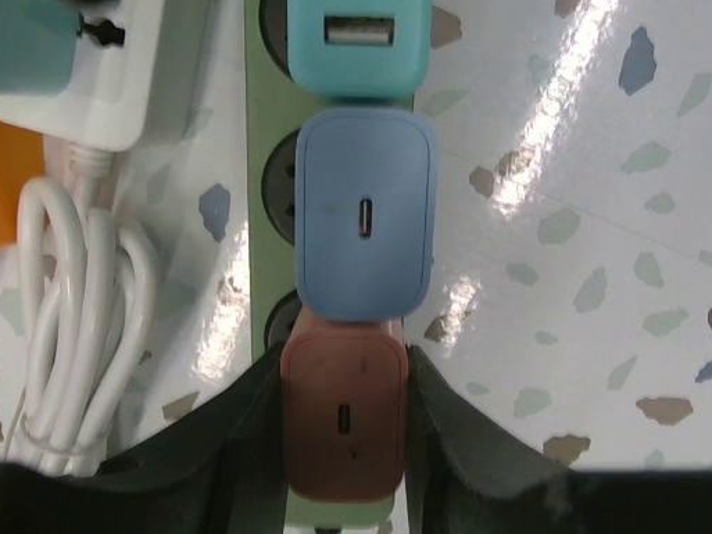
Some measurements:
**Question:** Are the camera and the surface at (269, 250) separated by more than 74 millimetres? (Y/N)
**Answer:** Y.

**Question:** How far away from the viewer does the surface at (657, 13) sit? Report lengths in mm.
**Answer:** Maybe 162 millimetres.

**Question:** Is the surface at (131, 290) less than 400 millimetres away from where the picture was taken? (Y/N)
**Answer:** Y.

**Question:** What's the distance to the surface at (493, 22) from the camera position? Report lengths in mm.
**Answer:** 166 millimetres.

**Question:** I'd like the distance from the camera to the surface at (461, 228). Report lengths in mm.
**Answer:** The depth is 184 millimetres.

